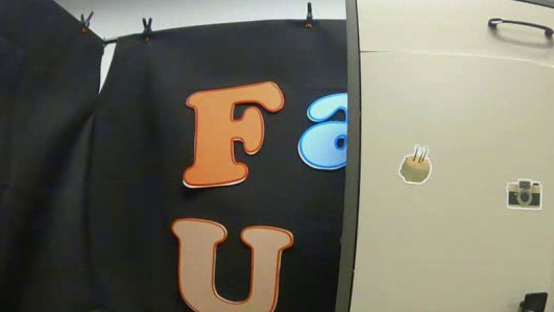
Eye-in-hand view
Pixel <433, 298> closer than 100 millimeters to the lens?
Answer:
No.
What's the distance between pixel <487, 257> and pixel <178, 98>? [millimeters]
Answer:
About 886 millimeters.
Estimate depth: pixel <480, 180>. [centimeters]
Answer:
About 34.4 centimeters.
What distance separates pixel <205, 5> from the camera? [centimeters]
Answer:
About 166.0 centimeters.
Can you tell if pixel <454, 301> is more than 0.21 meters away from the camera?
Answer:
Yes.
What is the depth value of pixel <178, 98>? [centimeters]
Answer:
About 94.4 centimeters.
